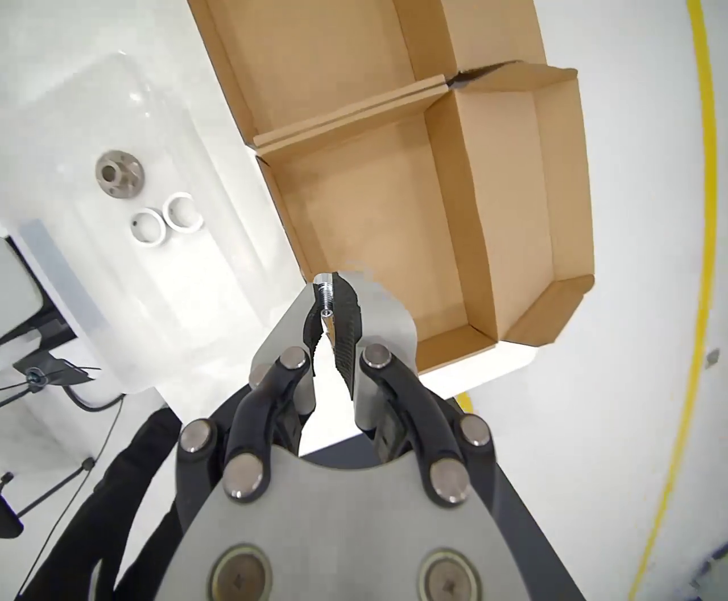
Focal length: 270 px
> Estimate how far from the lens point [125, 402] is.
I'd say 108.7 cm.
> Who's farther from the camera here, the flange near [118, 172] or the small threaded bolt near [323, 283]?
The flange sits farther back.
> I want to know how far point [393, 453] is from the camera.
I'd estimate 8.0 cm.
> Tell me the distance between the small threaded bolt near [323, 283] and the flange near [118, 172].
Just about 33.3 cm.
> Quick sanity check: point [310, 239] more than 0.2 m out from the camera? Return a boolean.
true
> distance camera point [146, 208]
33.3 cm.
